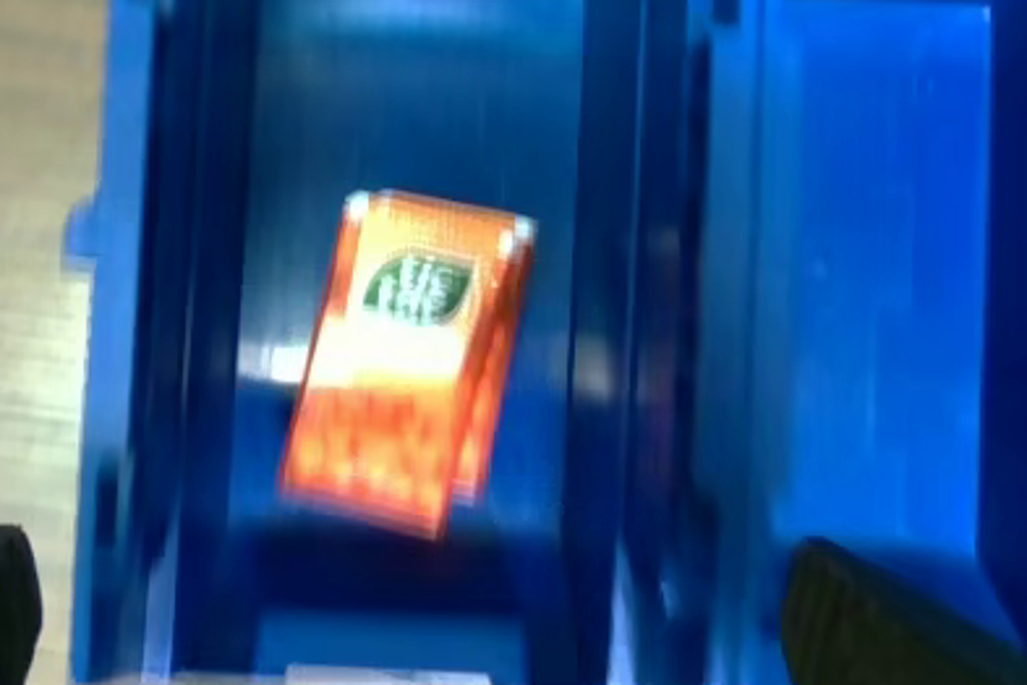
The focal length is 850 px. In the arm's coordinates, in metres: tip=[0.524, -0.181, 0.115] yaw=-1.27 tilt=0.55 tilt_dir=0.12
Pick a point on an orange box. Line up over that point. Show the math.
Orange box: at (414, 341)
Where the gripper would land: (379, 495)
Gap right in the image ≈ 0.006 m
Gap up in the image ≈ 0.029 m
Image right, in the arm's axes = (cos(yaw), sin(yaw)) = (cos(-1.27), sin(-1.27)) = (0.296, -0.955)
Image up, in the arm's axes = (-sin(yaw), cos(yaw)) = (0.955, 0.296)
Move = gap right * image right + gap up * image up = 0.006 * (0.296, -0.955) + 0.029 * (0.955, 0.296) = (0.029, 0.003) m
Target = tip + move = (0.524, -0.181) + (0.029, 0.003) = (0.553, -0.178) m
Distance to move = sqrt(0.029^2 + 0.003^2) = 0.029 m
Lined up before the move (within 0.02 m)? 0.029 >= 0.02, so no
